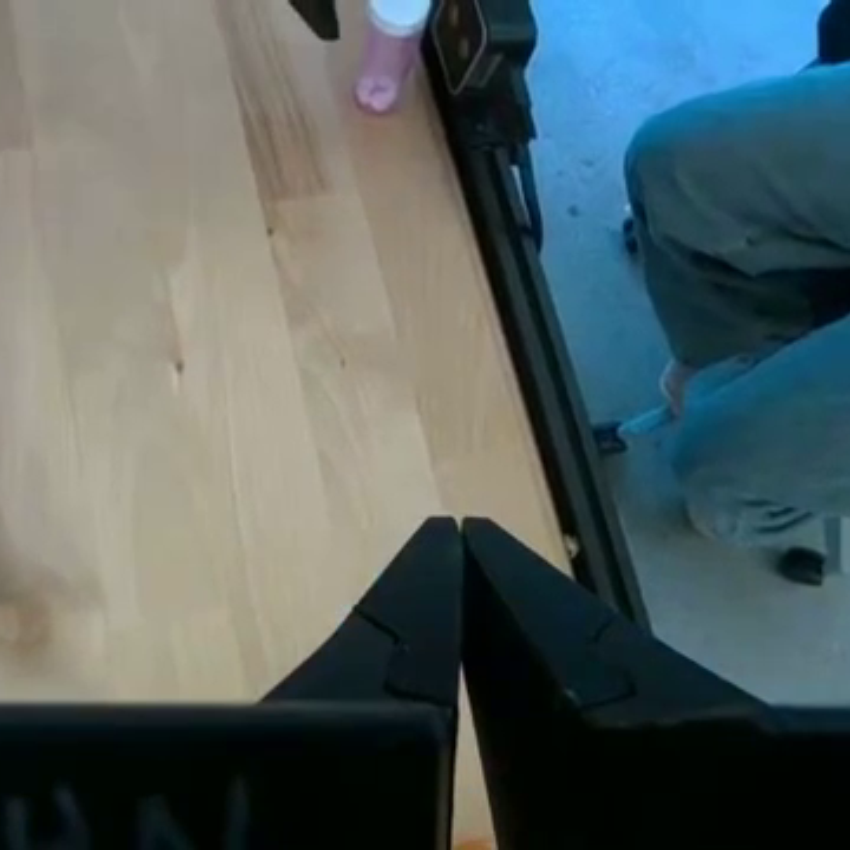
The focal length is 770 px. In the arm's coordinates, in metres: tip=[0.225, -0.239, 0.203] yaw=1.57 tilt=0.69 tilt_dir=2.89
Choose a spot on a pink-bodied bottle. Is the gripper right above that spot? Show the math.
Pink-bodied bottle: at (386, 83)
Going straight down, the gripper lands at: (306, 642)
Offset right in the image ≈ 0.027 m
Offset up in the image ≈ 0.252 m
Image right, in the arm's axes = (cos(yaw), sin(yaw)) = (cos(1.57), sin(1.57)) = (0.001, 1.000)
Image up, in the arm's axes = (-sin(yaw), cos(yaw)) = (-1.000, 0.001)
Move = offset right × image right + offset up × image up = 0.027 × (0.001, 1.000) + 0.252 × (-1.000, 0.001) = (-0.252, 0.027) m
Target = tip + move = (0.225, -0.239) + (-0.252, 0.027) = (-0.027, -0.212) m
Distance to move = √((-0.252)² + 0.027²) = 0.253 m
Lined up (within 0.02 m)? 0.253 ≥ 0.02, so no
